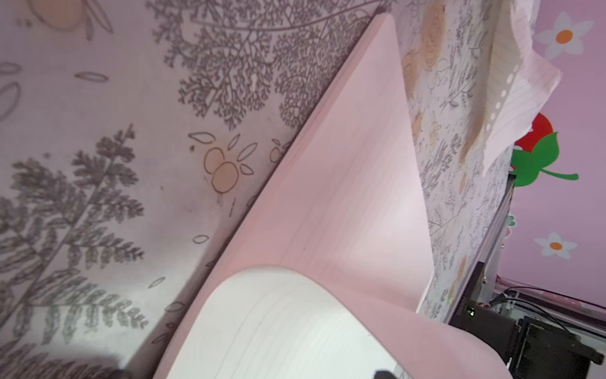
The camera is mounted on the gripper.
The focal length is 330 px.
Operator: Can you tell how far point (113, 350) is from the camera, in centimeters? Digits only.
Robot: 8.0
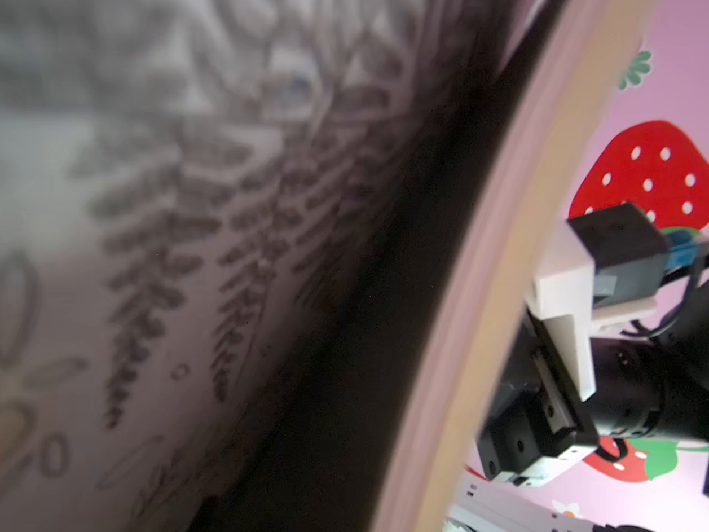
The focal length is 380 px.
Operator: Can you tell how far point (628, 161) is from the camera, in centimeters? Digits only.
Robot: 66.4
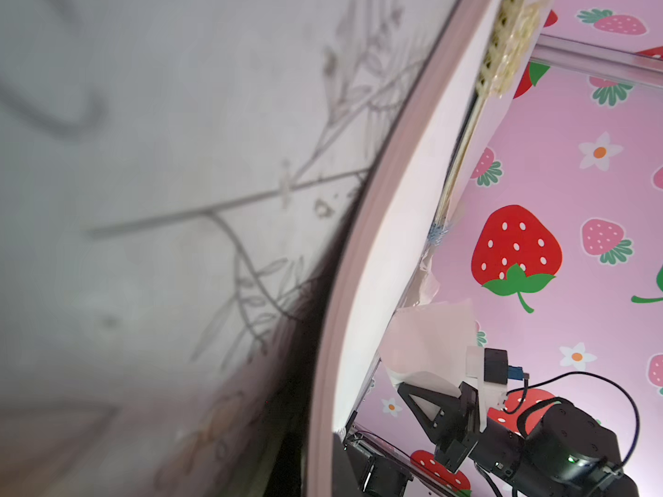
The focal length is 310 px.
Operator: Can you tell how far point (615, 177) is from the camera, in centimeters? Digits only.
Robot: 59.3
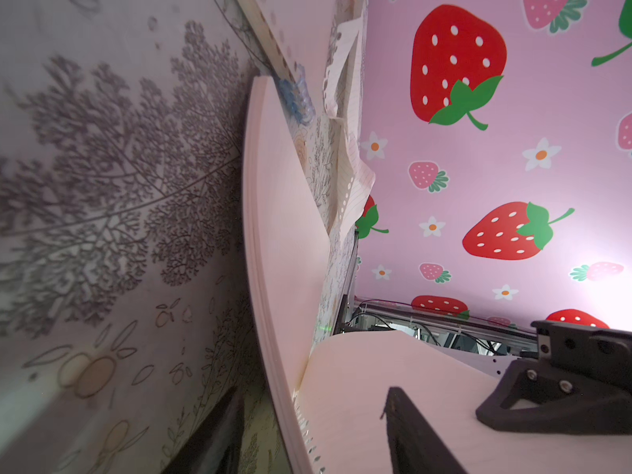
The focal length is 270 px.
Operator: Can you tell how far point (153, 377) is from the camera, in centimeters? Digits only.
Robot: 9.2
